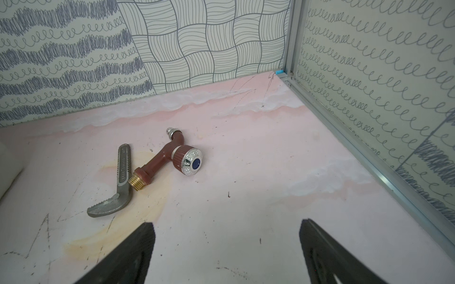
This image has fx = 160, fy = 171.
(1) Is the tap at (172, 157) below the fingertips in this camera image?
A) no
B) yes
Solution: A) no
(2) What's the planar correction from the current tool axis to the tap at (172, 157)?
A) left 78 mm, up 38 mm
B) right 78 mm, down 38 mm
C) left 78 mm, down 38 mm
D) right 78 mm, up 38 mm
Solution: C) left 78 mm, down 38 mm
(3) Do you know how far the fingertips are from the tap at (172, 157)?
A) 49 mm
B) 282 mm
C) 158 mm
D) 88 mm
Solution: C) 158 mm
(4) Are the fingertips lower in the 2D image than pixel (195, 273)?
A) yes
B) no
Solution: B) no
